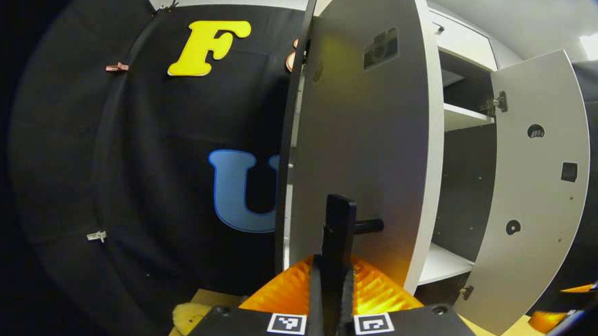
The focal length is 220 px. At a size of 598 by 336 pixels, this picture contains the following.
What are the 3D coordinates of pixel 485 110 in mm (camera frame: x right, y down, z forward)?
(491, -171, 405)

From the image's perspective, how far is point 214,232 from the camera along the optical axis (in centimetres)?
70.0

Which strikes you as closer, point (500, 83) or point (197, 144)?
point (500, 83)

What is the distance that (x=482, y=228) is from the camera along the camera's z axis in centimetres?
40.2

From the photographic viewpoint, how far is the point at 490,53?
13.64 inches

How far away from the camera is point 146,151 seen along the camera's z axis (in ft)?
2.105

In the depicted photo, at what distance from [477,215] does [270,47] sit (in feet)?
3.058

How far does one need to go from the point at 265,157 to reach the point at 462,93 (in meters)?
0.677

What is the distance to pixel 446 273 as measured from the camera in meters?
0.405

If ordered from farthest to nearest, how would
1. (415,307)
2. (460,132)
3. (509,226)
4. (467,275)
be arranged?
(460,132) → (467,275) → (509,226) → (415,307)

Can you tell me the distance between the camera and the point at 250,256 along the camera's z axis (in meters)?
0.719

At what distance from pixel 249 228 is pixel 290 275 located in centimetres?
64.7

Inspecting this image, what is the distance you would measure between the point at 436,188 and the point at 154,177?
0.814 m

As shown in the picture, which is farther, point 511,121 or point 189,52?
point 189,52

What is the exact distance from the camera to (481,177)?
1.413 feet

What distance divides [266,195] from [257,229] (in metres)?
0.140

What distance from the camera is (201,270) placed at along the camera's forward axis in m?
0.711

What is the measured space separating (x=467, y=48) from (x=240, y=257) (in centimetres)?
102.9

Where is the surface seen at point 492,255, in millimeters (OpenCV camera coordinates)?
(462, 261, 335)

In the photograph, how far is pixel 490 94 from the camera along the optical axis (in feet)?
1.221

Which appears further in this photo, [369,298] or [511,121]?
[511,121]

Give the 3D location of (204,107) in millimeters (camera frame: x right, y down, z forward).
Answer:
(-327, -225, 670)

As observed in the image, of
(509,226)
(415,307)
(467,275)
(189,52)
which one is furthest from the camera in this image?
(189,52)
